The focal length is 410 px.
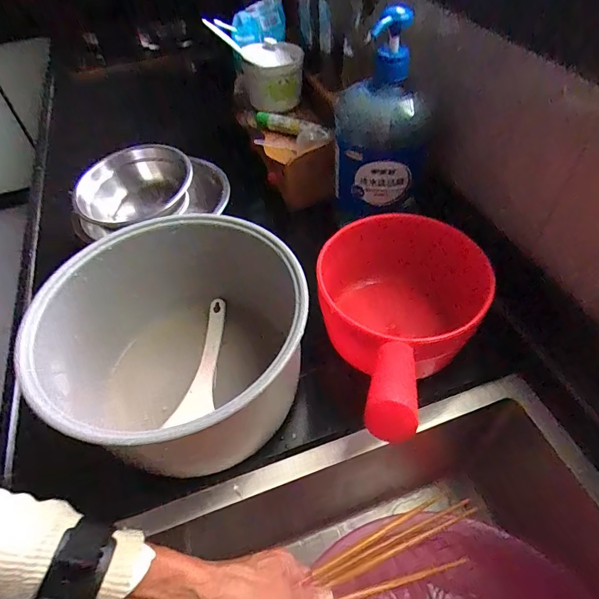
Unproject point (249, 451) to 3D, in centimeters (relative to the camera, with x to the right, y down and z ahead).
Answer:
(-4.6, 14.2, 38.2)

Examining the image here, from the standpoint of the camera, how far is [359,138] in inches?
19.72

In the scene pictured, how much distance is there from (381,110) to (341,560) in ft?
1.53

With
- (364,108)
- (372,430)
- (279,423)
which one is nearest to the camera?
(372,430)

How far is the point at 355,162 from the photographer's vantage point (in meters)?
0.52

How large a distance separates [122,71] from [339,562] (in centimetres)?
135.0

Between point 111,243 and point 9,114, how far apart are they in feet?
5.77

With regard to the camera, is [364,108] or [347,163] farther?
[347,163]

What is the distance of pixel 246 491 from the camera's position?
0.39 meters

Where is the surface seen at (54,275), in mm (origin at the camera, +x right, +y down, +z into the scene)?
(-224, -22, 374)

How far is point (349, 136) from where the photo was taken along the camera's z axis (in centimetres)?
50.2

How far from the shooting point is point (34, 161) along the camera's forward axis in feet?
6.19

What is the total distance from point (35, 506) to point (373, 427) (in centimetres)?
24.1

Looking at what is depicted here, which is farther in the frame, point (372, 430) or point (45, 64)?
point (45, 64)

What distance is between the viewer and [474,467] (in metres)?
0.56

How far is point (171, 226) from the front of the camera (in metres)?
0.43

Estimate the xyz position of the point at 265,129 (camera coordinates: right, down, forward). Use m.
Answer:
(-0.055, -0.275, 0.662)

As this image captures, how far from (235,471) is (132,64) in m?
1.21

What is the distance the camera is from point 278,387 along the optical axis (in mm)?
382

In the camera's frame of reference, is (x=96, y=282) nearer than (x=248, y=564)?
No

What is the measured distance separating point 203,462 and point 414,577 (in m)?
0.22

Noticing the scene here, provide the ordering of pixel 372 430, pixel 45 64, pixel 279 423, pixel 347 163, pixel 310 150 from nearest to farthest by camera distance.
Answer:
pixel 372 430, pixel 279 423, pixel 347 163, pixel 310 150, pixel 45 64

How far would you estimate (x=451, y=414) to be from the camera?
42.9 centimetres
